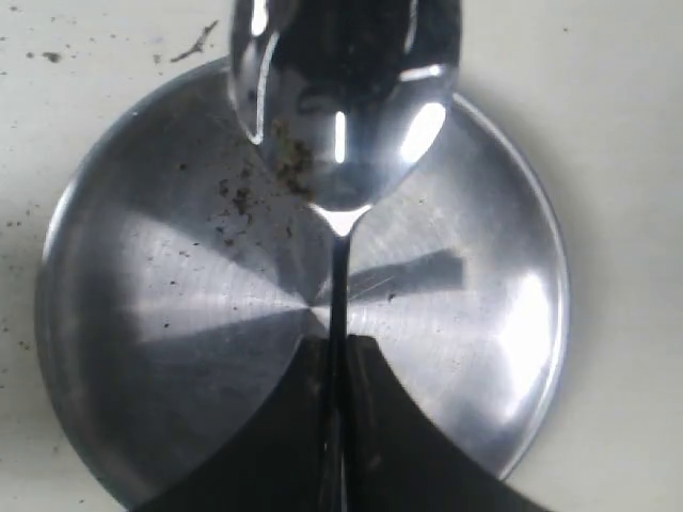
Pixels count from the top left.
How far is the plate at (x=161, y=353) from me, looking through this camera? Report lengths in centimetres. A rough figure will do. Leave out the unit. 21
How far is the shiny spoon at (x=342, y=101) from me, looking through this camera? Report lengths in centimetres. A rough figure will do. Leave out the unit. 10
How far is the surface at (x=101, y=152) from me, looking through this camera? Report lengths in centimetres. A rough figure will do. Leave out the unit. 19
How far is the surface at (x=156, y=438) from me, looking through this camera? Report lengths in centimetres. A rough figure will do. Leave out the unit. 21
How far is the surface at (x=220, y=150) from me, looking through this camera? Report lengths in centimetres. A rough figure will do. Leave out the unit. 20
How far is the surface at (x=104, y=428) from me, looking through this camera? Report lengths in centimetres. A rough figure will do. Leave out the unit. 21
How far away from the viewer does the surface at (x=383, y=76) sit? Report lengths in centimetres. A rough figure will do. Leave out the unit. 10
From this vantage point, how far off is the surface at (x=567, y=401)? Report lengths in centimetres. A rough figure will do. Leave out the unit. 22
